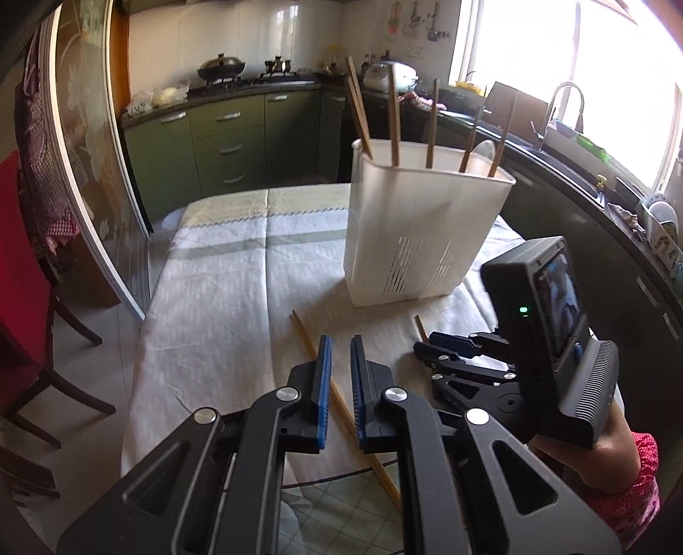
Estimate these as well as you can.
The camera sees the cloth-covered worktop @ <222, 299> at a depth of 27 cm.
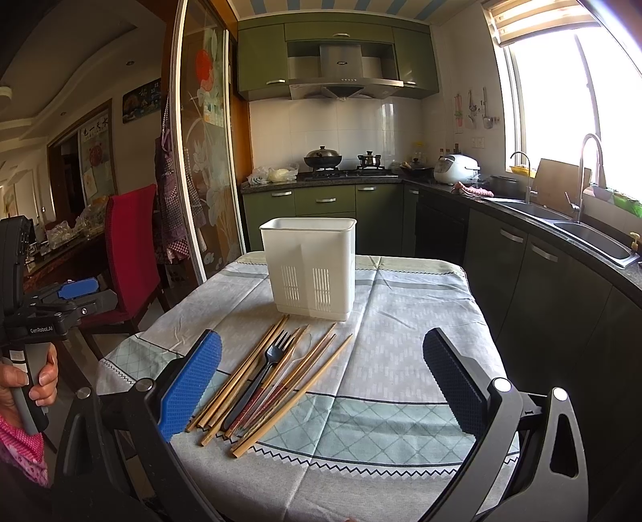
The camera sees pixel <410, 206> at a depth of 176 cm.
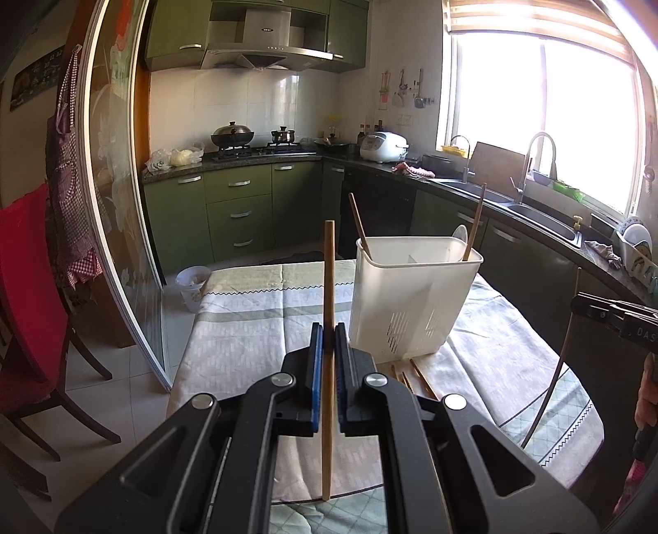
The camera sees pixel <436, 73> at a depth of 126 cm.
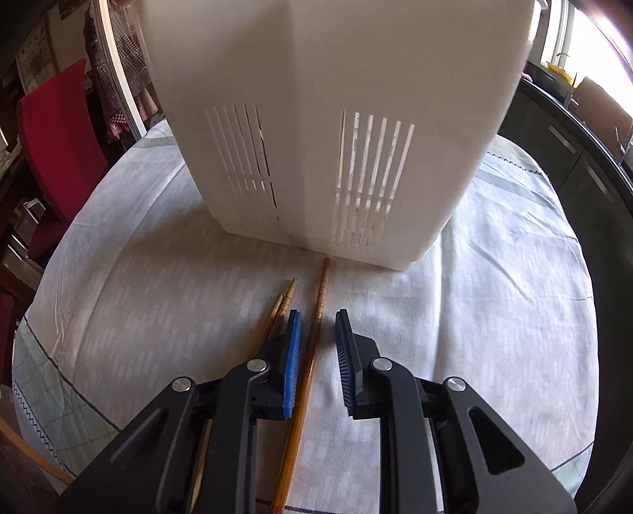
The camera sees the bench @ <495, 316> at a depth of 13 cm.
